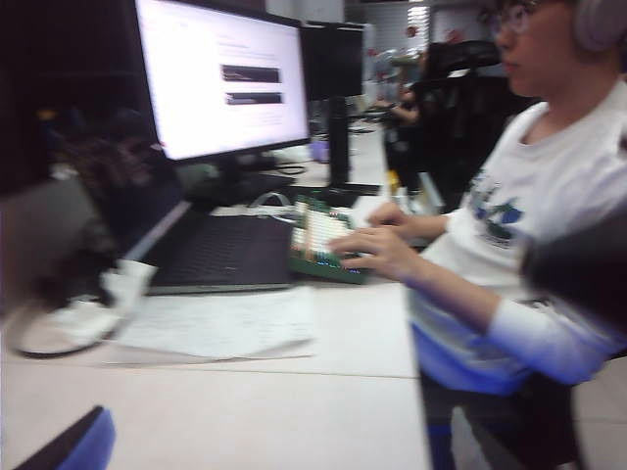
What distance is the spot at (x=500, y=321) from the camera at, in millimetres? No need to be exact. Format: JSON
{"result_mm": 675}
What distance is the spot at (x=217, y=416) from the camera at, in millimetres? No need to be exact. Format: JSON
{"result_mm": 453}
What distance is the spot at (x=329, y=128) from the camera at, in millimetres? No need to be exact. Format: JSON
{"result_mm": 1253}
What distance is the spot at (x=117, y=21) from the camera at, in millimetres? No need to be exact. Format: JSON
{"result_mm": 1167}
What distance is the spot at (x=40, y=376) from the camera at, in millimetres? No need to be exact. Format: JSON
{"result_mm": 521}
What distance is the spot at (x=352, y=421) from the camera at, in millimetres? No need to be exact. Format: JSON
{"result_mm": 440}
